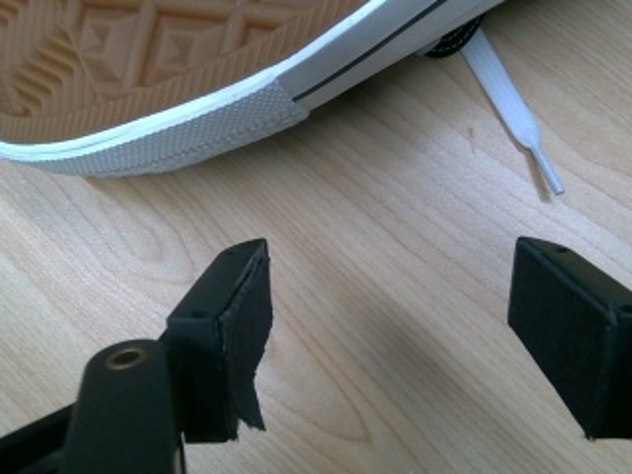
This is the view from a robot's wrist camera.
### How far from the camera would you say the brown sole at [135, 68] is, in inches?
About 4.2 inches.

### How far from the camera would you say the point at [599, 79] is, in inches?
About 5.9 inches.

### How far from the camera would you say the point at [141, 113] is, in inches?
About 4.2 inches.

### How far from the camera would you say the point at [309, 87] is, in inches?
About 4.1 inches.

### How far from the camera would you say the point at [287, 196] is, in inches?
About 5.9 inches.

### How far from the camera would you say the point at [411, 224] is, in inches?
About 5.7 inches.

